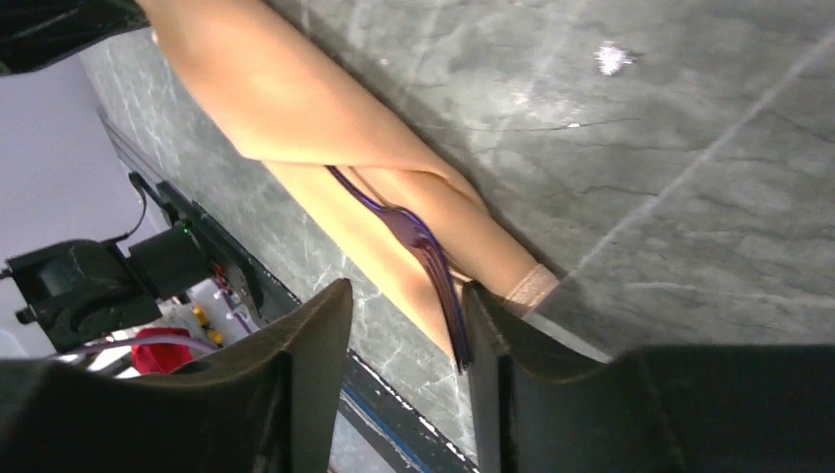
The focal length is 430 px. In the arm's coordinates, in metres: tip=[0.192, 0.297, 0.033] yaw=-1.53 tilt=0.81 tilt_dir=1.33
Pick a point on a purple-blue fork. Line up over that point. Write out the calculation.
Purple-blue fork: at (410, 231)
Where the gripper would land: (428, 274)
Error right in the picture ≈ -0.008 m
Error up in the picture ≈ 0.016 m
Picture right, in the arm's axes = (cos(yaw), sin(yaw)) = (cos(-1.53), sin(-1.53)) = (0.041, -0.999)
Picture up, in the arm's axes = (-sin(yaw), cos(yaw)) = (0.999, 0.041)
Move = error right × picture right + error up × picture up = -0.008 × (0.041, -0.999) + 0.016 × (0.999, 0.041) = (0.016, 0.009) m
Target = tip + move = (0.192, 0.297) + (0.016, 0.009) = (0.208, 0.306) m
Length of the move = √(0.016² + 0.009²) = 0.018 m
Lined up already (within 0.02 m)? 0.018 < 0.02, so yes
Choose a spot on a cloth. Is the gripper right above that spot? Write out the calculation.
Cloth: at (299, 118)
Where the gripper would land: (428, 274)
Error right in the picture ≈ -0.054 m
Error up in the picture ≈ 0.046 m
Picture right, in the arm's axes = (cos(yaw), sin(yaw)) = (cos(-1.53), sin(-1.53)) = (0.041, -0.999)
Picture up, in the arm's axes = (-sin(yaw), cos(yaw)) = (0.999, 0.041)
Move = error right × picture right + error up × picture up = -0.054 × (0.041, -0.999) + 0.046 × (0.999, 0.041) = (0.044, 0.056) m
Target = tip + move = (0.192, 0.297) + (0.044, 0.056) = (0.236, 0.353) m
Length of the move = √(0.044² + 0.056²) = 0.071 m
Lined up (within 0.02 m)? 0.071 ≥ 0.02, so no
